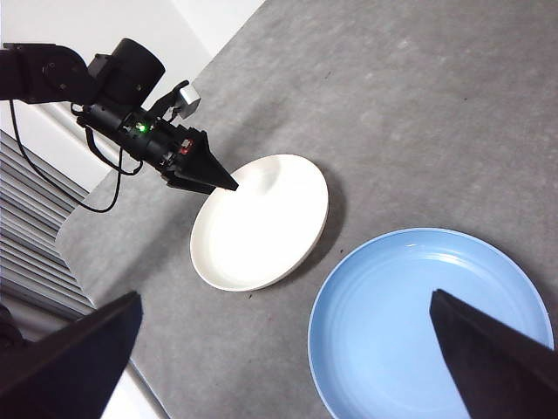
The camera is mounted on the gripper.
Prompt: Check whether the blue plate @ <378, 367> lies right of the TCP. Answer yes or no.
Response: yes

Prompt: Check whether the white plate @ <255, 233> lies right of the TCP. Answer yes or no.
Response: no

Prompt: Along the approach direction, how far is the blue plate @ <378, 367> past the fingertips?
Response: 172 millimetres

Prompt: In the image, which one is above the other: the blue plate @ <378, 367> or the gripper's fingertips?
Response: the gripper's fingertips

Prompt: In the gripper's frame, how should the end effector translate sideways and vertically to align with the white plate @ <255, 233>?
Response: left by 40 millimetres, then down by 143 millimetres

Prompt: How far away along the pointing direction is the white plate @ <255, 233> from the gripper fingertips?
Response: 358 millimetres

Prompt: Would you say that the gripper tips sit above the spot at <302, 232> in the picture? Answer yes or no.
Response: no

